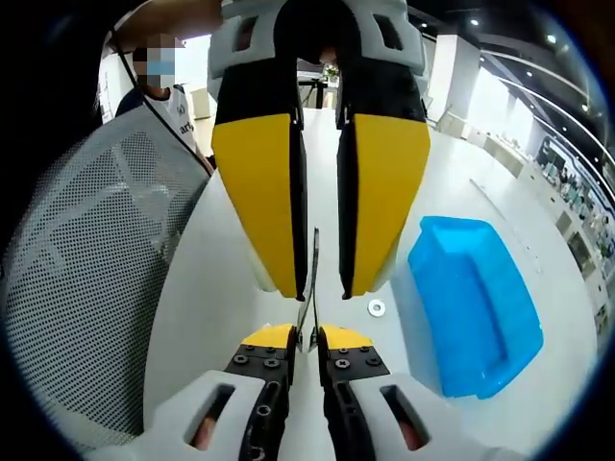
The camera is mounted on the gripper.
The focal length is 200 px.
From where this photo was taken, how far away is the blue container (cm)? Leave out the unit. -> 15.4
Please compute the straight-line distance between pixel (138, 234) and pixel (441, 98). In cm, please. Leave out the unit. -> 437.1
